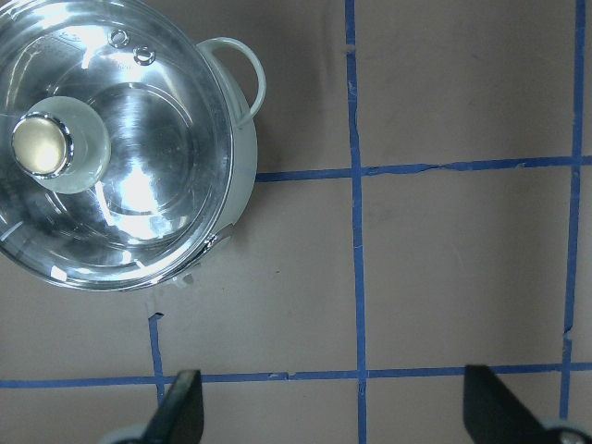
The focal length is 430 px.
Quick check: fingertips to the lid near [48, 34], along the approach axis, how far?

8.3 in

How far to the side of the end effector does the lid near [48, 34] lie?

left: 8.5 in

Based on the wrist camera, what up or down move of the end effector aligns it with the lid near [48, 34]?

up: 7.4 in

